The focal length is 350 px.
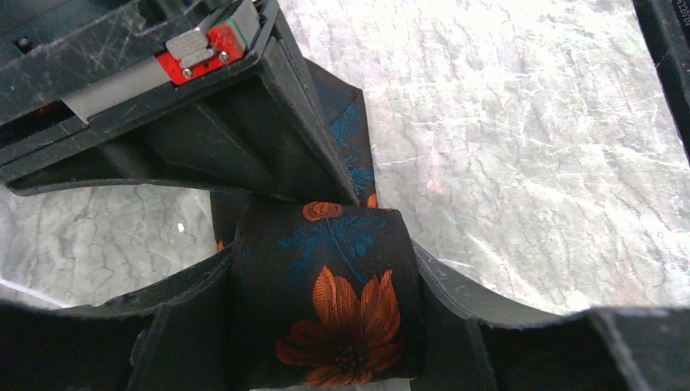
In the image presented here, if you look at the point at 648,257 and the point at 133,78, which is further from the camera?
the point at 648,257

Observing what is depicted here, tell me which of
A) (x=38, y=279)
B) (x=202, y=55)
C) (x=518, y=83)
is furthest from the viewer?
(x=518, y=83)

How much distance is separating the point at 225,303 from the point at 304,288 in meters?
0.022

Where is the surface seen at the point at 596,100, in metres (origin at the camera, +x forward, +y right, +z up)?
(0.186, 0.135, 0.052)

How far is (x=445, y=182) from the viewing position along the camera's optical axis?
0.170 m

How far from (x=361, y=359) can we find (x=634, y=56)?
22.3cm

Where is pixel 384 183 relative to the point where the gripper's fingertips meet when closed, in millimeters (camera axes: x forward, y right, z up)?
(20, 26, 24)

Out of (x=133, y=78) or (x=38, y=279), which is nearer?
(x=133, y=78)

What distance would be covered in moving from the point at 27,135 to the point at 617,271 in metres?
0.230

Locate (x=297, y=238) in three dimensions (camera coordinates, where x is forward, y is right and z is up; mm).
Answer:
(110, -15, -13)

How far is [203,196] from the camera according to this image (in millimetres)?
166

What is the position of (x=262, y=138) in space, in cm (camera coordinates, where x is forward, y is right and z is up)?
(11.6, -2.7, 2.0)

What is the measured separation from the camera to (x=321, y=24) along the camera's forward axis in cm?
19.8

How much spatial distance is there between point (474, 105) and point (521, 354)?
15.9 centimetres

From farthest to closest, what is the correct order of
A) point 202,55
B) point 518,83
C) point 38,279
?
point 518,83, point 38,279, point 202,55

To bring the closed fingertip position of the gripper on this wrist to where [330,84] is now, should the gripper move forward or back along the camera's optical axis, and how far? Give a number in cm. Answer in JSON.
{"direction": "forward", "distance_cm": 3.2}

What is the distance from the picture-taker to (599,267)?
15.9 cm

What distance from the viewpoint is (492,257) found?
0.160 meters

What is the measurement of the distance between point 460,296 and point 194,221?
0.415 feet

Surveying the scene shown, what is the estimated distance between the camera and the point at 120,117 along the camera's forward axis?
89 mm

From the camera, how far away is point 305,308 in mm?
97

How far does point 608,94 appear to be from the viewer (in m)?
0.187

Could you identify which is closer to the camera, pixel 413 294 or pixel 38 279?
pixel 413 294

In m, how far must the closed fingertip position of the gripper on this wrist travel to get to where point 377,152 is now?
0.052

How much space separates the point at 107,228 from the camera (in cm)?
16.1

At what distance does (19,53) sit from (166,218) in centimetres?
9.2

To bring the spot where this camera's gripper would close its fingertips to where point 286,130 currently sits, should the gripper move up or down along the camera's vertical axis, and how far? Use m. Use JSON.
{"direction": "up", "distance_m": 0.039}
